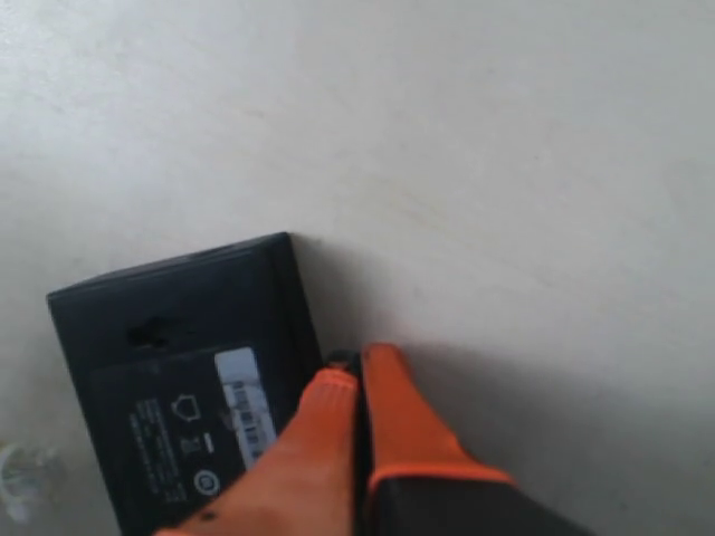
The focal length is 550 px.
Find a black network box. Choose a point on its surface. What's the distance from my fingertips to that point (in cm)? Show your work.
Where the fingertips would meet: at (364, 399), depth ≈ 12.0 cm
Black network box: at (192, 352), depth ≈ 11.7 cm
Forward = object depth − fingertip depth = 11.7 − 12.0 = -0.3 cm
Right of the fingertips ≈ -3.6 cm
Down from the fingertips ≈ -1.1 cm
Straight-line distance = √(forward² + right² + down²) = √((-0.3)² + (-3.6)² + (-1.1)²) = 3.8 cm
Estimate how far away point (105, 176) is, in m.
0.148
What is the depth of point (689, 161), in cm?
11.8
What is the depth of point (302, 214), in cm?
13.8
